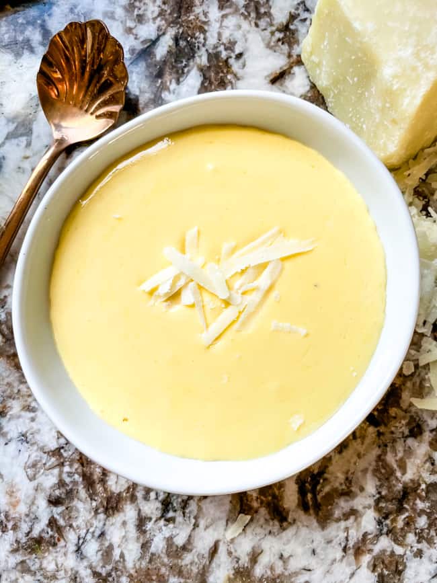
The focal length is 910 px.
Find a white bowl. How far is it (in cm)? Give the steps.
Position in the image: (46, 245)
Edge pixels: (59, 427), (372, 154)
Size in pixels = √((372 − 59)² + (427 − 154)²) = 415 px
Real size ≈ 14.0 cm
Distance = focal length × real size / size in pixels = 910 × 14.0 / 415 = 30.7 cm
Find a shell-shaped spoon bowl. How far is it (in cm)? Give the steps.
Position in the image: (82, 81)
Edge pixels: (74, 142), (90, 20)
Size in pixels = √((90 − 74)² + (142 − 20)²) = 123 px
Real size ≈ 4.6 cm
Distance = focal length × real size / size in pixels = 910 × 4.6 / 123 = 34.0 cm
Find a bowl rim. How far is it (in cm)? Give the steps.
Position in the image: (264, 476)
Edge pixels: (66, 436), (382, 167)
Size in pixels = √((382 − 66)² + (436 − 167)²) = 415 px
Real size ≈ 13.8 cm
Distance = focal length × real size / size in pixels = 910 × 13.8 / 415 = 30.3 cm
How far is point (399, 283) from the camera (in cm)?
31.0
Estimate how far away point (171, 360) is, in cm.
30.4
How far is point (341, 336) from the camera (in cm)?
30.6
